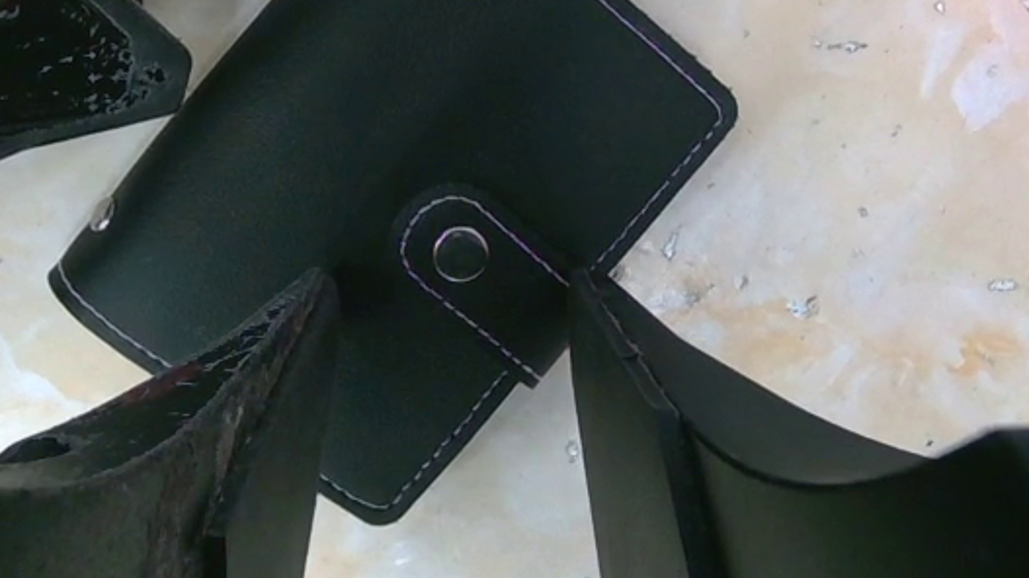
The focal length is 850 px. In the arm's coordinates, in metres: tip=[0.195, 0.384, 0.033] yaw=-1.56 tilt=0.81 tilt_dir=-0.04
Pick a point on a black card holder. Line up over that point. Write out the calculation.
Black card holder: at (452, 122)
Spot straight below the gripper: (456, 283)
Gap right in the picture ≈ -0.001 m
Gap up in the picture ≈ 0.029 m
Picture right, in the arm's axes = (cos(yaw), sin(yaw)) = (cos(-1.56), sin(-1.56)) = (0.011, -1.000)
Picture up, in the arm's axes = (-sin(yaw), cos(yaw)) = (1.000, 0.011)
Move = gap right · picture right + gap up · picture up = -0.001 · (0.011, -1.000) + 0.029 · (1.000, 0.011) = (0.029, 0.001) m
New position = tip + move = (0.195, 0.384) + (0.029, 0.001) = (0.224, 0.385) m
Distance to move = √(0.029² + 0.001²) = 0.029 m
Lined up already (within 0.02 m)? 0.029 ≥ 0.02, so no
